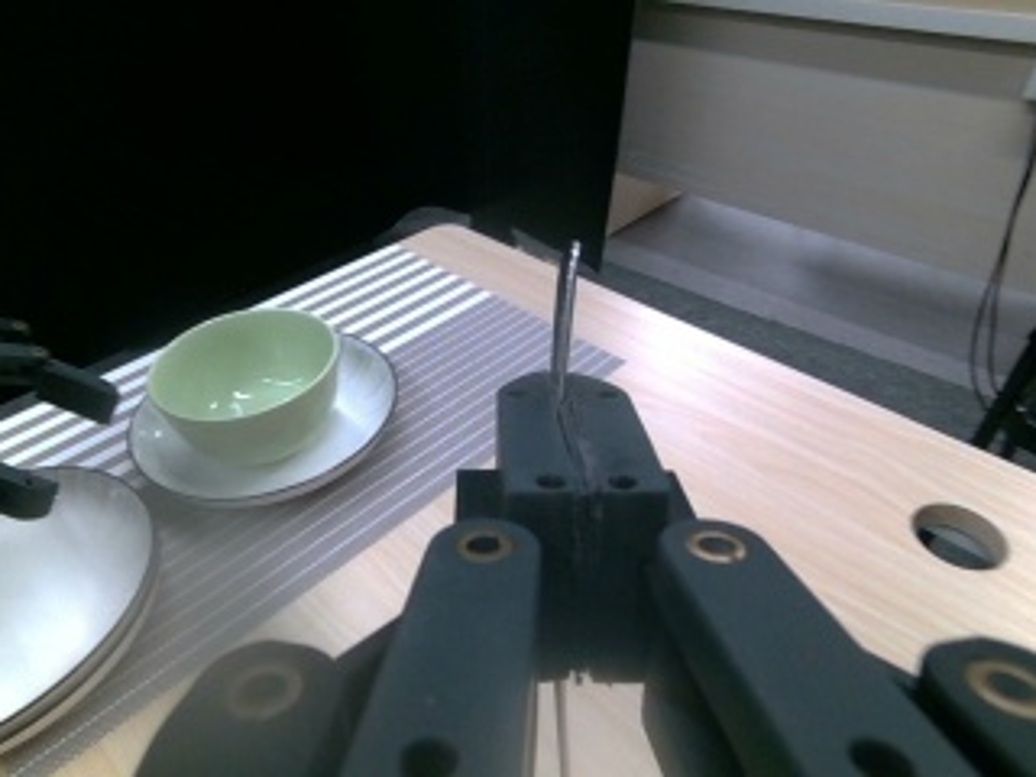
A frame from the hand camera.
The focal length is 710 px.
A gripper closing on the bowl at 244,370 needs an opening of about 4.7 inches.
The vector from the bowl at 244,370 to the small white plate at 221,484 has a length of 3.6 inches.
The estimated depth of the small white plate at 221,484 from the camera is 17.8 inches.
